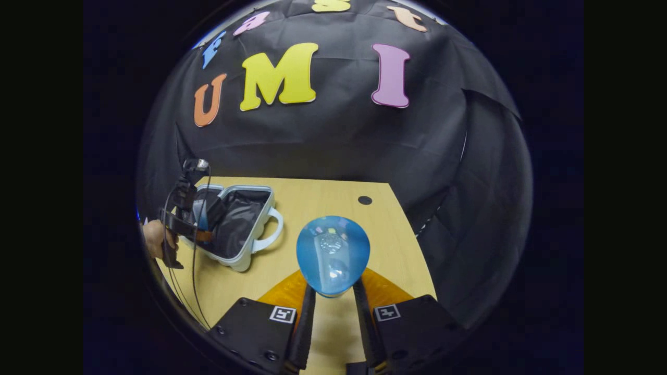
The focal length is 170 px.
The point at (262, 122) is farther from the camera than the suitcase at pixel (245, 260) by 25.6 cm.
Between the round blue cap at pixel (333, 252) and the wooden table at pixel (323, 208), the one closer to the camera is the round blue cap.
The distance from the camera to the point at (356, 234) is 9.5 cm.
